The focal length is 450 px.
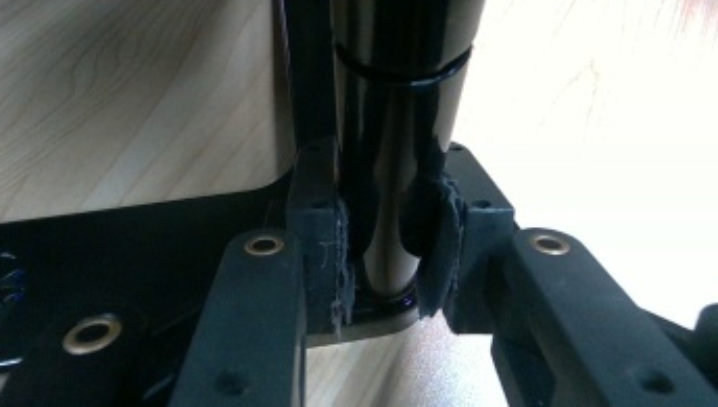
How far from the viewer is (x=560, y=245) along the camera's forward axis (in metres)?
0.08

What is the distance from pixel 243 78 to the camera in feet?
0.52

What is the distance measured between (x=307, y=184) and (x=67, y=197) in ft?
0.29

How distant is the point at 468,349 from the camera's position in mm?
109

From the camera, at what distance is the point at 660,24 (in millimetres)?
172

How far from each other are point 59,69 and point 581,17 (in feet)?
0.64

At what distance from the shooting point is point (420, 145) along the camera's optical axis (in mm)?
72

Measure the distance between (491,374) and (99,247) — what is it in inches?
3.86

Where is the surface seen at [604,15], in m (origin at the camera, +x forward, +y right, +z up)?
(0.174, 0.095, 0.073)

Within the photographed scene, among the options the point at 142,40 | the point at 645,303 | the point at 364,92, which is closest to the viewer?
the point at 364,92

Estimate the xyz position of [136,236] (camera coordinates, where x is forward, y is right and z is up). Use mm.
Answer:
(110, -55, -8)

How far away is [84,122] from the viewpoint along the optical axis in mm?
146

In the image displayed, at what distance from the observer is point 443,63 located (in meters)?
0.06

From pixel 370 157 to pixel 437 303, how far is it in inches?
1.41

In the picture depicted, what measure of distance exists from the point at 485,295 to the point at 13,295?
0.330 ft

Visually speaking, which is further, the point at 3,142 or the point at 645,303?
the point at 3,142

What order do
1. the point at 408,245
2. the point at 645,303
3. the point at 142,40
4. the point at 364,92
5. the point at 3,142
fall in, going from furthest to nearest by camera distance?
the point at 142,40 > the point at 3,142 > the point at 645,303 > the point at 408,245 > the point at 364,92

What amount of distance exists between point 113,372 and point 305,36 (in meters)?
0.13

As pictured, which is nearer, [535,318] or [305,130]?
[535,318]

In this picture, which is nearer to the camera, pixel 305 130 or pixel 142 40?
pixel 305 130

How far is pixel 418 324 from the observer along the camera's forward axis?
0.10 metres

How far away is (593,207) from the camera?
0.430 feet

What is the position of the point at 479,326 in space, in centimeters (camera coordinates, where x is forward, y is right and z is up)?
(9.3, 2.4, -2.5)
